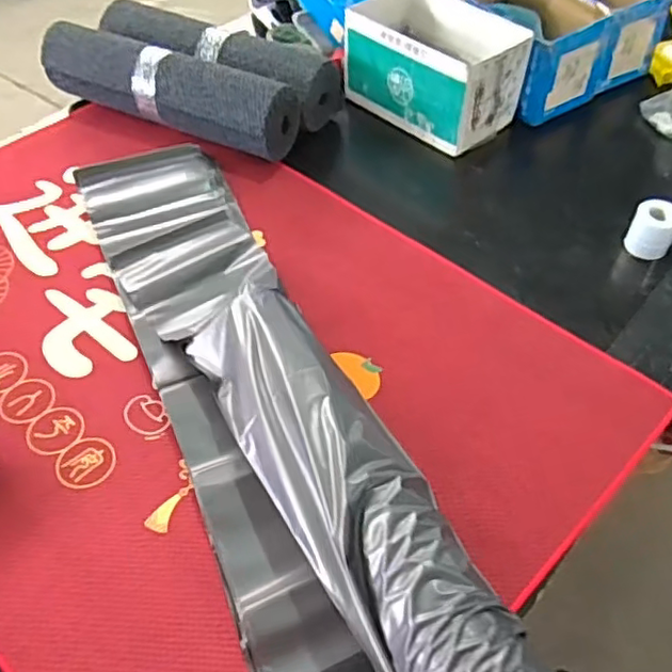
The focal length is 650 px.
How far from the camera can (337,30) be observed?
1.253m

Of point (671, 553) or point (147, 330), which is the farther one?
point (671, 553)

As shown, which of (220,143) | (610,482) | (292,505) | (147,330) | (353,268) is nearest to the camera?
(292,505)

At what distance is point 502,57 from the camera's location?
1.075m

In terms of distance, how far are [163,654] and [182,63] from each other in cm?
90.1

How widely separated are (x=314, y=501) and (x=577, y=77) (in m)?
0.933

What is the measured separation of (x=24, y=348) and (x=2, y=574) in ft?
1.065

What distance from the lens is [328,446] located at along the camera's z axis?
62.5 centimetres

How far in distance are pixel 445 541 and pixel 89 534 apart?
1.362 feet

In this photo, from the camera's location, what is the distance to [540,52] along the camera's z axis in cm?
110.8

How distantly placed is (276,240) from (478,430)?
1.475ft

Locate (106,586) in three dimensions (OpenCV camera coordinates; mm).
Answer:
(-252, 274, 682)

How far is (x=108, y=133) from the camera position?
1192 mm

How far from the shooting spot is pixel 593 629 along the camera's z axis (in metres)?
1.363

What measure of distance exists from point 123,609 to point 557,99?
1.068m

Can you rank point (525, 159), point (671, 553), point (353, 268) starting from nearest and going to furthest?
point (353, 268), point (525, 159), point (671, 553)

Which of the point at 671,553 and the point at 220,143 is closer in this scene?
the point at 220,143

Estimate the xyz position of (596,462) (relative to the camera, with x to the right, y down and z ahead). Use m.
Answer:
(0.312, 0.152, 0.759)

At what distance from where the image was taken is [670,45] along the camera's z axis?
1272 mm

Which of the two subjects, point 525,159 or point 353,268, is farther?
point 525,159

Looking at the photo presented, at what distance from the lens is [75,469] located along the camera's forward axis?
773 millimetres

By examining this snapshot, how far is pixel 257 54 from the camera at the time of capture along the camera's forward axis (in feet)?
3.816

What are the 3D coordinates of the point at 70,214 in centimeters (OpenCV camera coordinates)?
(-42.0, -18.8, 104.8)
